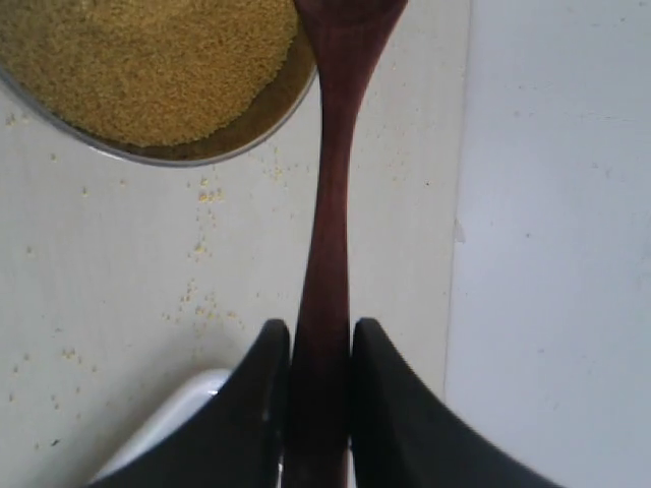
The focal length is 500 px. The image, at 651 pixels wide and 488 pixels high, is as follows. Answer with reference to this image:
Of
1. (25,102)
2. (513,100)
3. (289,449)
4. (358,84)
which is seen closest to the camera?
(289,449)

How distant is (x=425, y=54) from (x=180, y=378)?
0.913 feet

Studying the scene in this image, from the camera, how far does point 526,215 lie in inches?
16.20

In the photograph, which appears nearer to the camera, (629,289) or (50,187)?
(50,187)

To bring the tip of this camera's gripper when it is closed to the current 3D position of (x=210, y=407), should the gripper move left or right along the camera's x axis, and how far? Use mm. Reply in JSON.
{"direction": "left", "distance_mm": 17}

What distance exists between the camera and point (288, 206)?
1.010 feet

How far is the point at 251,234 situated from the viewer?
29.2 centimetres

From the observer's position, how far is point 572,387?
41.7 centimetres

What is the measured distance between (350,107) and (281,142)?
181 millimetres

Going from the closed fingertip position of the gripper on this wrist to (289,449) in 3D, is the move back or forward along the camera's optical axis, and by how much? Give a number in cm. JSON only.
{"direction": "back", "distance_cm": 2.6}

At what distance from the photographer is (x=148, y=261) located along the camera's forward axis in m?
0.249

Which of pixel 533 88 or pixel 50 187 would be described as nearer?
pixel 50 187

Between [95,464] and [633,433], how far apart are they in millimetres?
379

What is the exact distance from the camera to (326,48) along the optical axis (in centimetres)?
12.0

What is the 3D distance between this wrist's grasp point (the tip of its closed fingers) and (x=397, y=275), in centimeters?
29.2

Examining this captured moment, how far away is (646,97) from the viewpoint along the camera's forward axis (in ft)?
1.089

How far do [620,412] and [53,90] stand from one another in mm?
435

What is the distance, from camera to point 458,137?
428 mm

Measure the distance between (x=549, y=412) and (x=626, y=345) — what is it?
9.7 cm

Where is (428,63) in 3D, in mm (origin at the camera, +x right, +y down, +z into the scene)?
(79, -120, 378)

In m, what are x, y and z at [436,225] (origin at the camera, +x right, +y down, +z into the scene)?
(0.098, 0.002, 0.434)

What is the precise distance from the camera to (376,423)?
8.2 centimetres

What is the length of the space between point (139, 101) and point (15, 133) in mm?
56

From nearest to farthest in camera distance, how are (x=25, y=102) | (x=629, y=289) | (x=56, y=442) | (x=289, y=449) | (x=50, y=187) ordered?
(x=289, y=449) < (x=25, y=102) < (x=50, y=187) < (x=56, y=442) < (x=629, y=289)

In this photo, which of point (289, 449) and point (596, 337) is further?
point (596, 337)

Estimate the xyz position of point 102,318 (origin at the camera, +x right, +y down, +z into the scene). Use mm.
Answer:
(-104, 45, 238)

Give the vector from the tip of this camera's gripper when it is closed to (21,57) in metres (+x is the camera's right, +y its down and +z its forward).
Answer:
(-0.092, -0.083, 0.035)
